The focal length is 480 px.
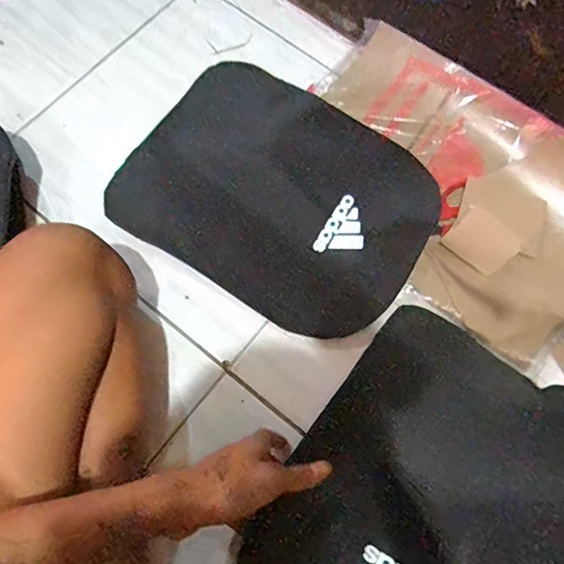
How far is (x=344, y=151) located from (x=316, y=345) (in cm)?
23.4

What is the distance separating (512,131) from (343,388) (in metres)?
0.387

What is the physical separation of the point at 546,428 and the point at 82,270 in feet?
1.632

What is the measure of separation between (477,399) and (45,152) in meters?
0.596

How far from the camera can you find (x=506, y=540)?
470 millimetres

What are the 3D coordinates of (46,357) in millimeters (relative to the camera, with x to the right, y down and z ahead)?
(-196, 62, 400)

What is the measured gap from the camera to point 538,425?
52.1 centimetres

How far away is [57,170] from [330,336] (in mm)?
397

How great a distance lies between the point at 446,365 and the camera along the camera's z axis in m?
0.533

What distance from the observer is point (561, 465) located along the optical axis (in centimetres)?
51.2

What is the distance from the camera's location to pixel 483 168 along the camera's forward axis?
23.60 inches

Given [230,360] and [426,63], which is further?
[426,63]

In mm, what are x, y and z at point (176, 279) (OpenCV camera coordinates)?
(-122, -2, 557)

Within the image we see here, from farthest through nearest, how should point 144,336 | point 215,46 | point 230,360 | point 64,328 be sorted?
1. point 215,46
2. point 230,360
3. point 144,336
4. point 64,328

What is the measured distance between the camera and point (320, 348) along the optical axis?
1.785ft

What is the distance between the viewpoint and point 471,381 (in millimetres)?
526

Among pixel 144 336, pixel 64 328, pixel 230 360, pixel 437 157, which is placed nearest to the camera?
pixel 64 328

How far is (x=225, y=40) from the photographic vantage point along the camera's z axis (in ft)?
2.223

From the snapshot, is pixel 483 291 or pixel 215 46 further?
pixel 215 46

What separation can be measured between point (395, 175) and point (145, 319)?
1.100ft

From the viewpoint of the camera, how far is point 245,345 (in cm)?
54.3

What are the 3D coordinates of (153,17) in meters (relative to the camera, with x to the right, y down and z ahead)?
(-0.186, -0.384, 0.695)

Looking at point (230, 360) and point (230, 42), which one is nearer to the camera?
point (230, 360)
